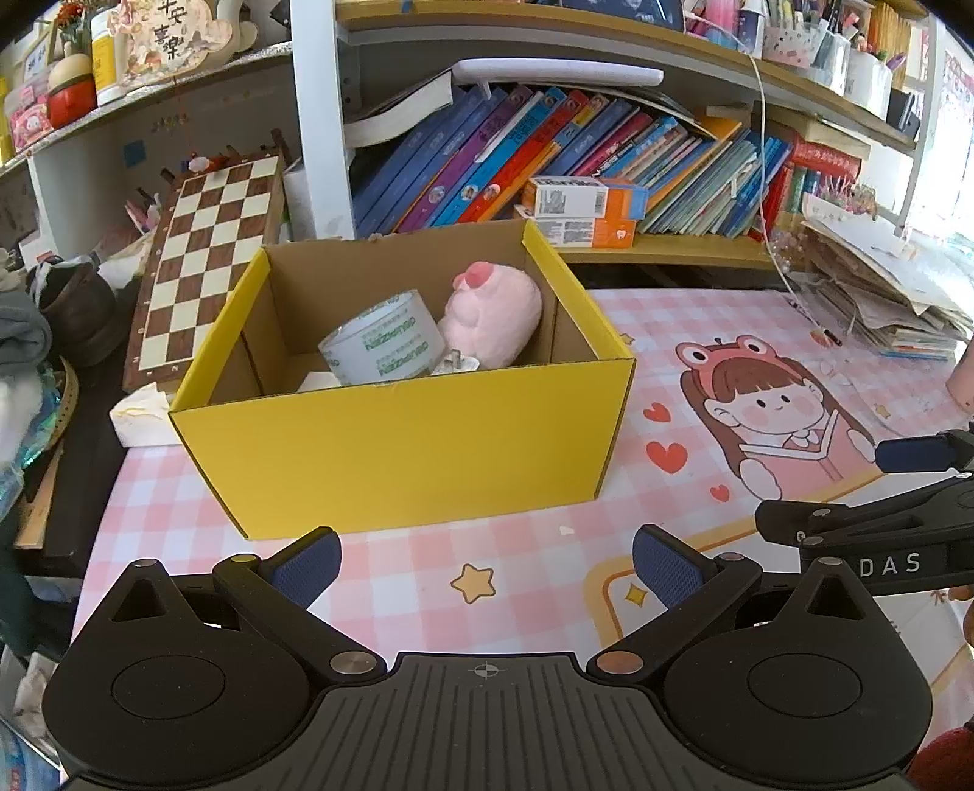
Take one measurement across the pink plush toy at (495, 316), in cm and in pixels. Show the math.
True span ≈ 6.9 cm
Opposite edges: (449, 300), (533, 330)
Span in pixels = √((533 - 449)² + (330 - 300)²) = 89 px
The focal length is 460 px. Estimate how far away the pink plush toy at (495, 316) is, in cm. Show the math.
Distance from the camera = focal length × true span / span in pixels = 460 × 6.9 / 89 = 35.7 cm
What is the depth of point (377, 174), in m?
0.467
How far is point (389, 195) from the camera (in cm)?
48.6
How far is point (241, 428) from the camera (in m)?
0.203
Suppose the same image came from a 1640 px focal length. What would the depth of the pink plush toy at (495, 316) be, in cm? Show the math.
Distance from the camera = focal length × true span / span in pixels = 1640 × 6.9 / 89 = 127.1 cm
